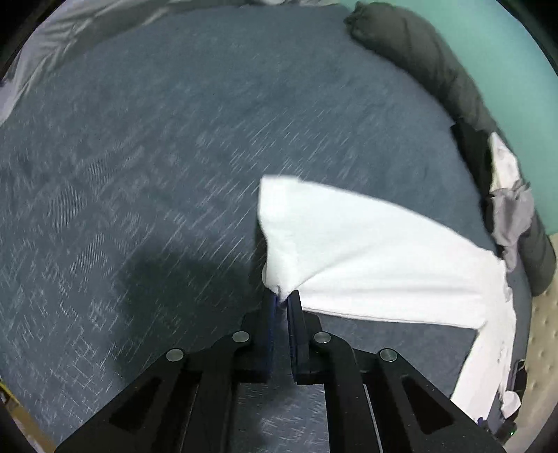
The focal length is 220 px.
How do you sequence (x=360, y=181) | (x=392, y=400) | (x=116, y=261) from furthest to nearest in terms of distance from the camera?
1. (x=360, y=181)
2. (x=116, y=261)
3. (x=392, y=400)

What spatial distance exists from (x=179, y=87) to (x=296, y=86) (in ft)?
0.47

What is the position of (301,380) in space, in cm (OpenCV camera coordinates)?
(0.8, 5.1, 6.4)

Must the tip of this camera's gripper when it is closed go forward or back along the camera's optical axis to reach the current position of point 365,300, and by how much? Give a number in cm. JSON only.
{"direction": "forward", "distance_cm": 3.4}

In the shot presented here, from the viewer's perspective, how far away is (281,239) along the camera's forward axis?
151 mm

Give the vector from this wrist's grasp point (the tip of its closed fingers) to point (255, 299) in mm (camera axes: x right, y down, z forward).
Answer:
(-15, 6, 7)

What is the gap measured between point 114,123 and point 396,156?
1.099 feet

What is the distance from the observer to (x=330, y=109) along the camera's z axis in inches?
8.99

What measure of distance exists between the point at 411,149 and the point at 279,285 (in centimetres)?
32.0

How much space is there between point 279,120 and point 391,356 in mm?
207

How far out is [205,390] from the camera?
0.05 metres

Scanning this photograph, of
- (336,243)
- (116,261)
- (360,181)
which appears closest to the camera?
(116,261)

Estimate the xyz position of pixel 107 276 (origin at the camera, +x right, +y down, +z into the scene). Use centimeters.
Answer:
(-11.2, 2.6, 10.6)

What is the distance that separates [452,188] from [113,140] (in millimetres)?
525

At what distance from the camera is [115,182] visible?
0.387ft

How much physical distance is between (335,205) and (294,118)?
10.3cm

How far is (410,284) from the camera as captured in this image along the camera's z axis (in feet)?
0.62

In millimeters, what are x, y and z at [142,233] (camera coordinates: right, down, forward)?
(-89, -3, 121)

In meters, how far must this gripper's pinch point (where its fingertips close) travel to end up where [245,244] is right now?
0.04

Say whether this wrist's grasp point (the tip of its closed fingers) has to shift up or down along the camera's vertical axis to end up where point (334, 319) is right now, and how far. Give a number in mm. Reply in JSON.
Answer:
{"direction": "down", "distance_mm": 28}

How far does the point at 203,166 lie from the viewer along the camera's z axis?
147mm

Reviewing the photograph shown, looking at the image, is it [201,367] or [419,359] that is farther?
[419,359]

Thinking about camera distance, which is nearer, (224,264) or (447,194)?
(224,264)

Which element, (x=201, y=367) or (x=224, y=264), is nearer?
(x=201, y=367)

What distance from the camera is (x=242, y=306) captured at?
133mm

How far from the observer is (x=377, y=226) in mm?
189

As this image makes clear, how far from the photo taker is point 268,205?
158 mm
